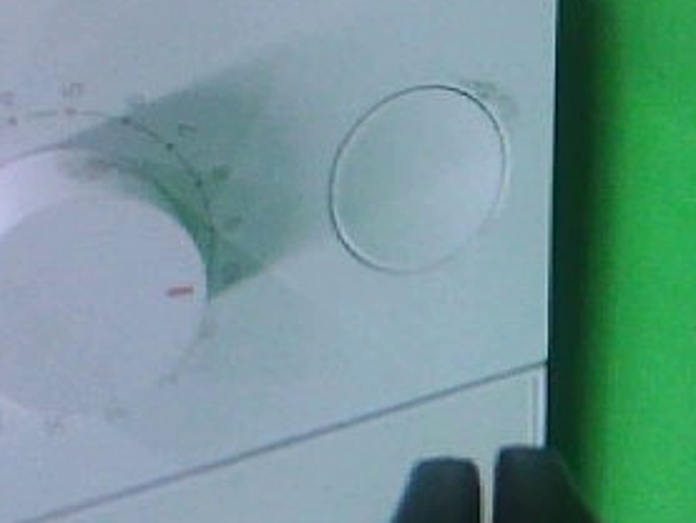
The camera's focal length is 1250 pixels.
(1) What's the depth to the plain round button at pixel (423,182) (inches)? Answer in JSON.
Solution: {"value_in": 8.8}
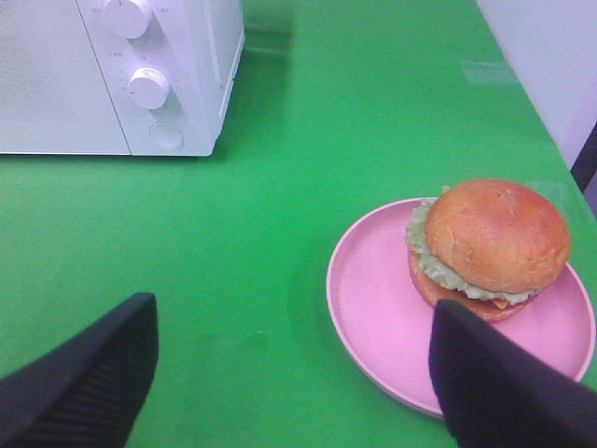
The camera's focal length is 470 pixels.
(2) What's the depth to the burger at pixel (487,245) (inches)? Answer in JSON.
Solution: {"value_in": 11.9}
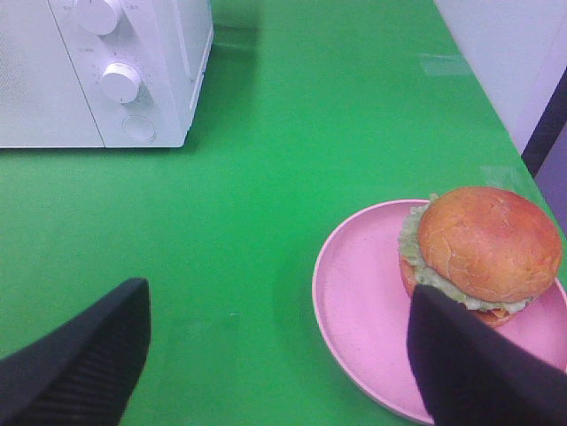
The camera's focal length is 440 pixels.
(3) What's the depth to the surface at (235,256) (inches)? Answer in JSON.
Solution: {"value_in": 17.0}
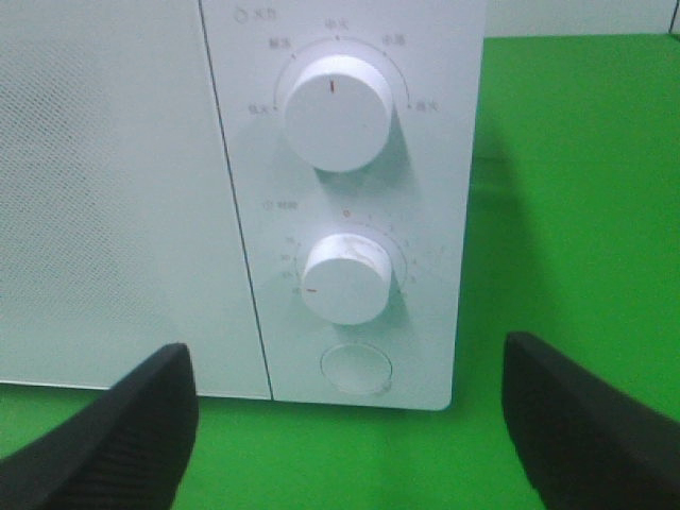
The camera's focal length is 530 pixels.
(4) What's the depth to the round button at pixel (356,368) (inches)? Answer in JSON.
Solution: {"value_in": 10.4}
